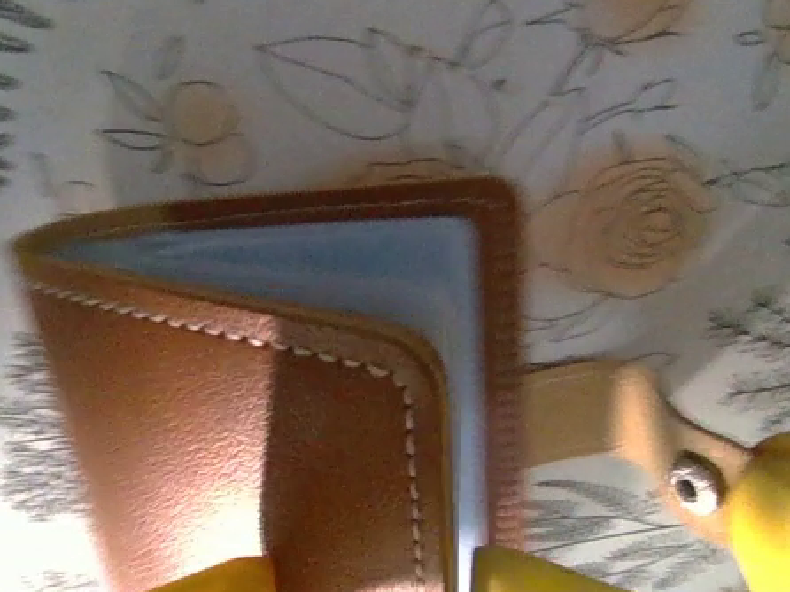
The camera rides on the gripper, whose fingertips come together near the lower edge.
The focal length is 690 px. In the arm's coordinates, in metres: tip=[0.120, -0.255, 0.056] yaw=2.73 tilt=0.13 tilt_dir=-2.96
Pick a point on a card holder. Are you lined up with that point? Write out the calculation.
Card holder: pixel (286, 371)
Spot straight below the gripper: (373, 585)
Error right in the image ≈ -0.010 m
Error up in the image ≈ 0.032 m
Image right, in the arm's axes = (cos(yaw), sin(yaw)) = (cos(2.73), sin(2.73)) = (-0.916, 0.400)
Image up, in the arm's axes = (-sin(yaw), cos(yaw)) = (-0.400, -0.916)
Move = error right · image right + error up · image up = -0.010 · (-0.916, 0.400) + 0.032 · (-0.400, -0.916) = (-0.004, -0.033) m
Goal = tip + move = (0.120, -0.255) + (-0.004, -0.033) = (0.116, -0.288) m
Distance to move = √((-0.004)² + (-0.033)²) = 0.033 m
Lined up (within 0.02 m)? 0.033 ≥ 0.02, so no
